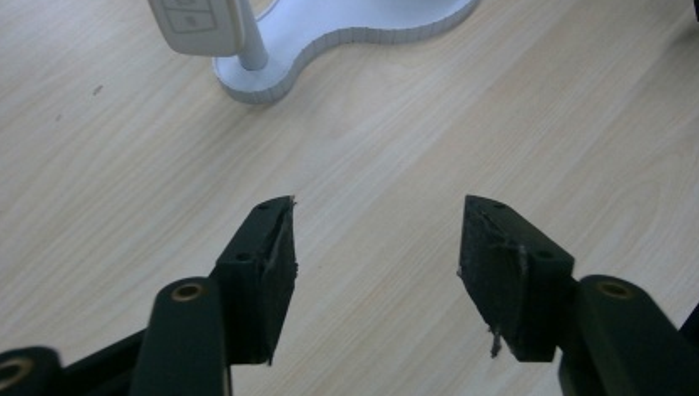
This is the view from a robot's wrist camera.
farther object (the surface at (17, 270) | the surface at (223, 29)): The surface at (17, 270)
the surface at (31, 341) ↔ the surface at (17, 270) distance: 1.8 in
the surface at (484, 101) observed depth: 10.4 in
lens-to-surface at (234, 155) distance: 10.1 in
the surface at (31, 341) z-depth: 8.9 in
